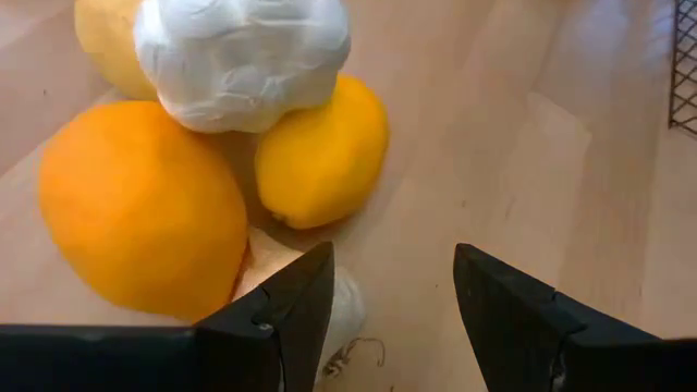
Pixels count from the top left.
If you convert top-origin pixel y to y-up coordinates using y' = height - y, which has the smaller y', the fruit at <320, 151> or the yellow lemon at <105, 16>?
the fruit
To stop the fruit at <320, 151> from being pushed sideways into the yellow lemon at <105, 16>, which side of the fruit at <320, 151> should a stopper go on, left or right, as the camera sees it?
left
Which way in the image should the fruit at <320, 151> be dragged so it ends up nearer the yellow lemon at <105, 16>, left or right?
left
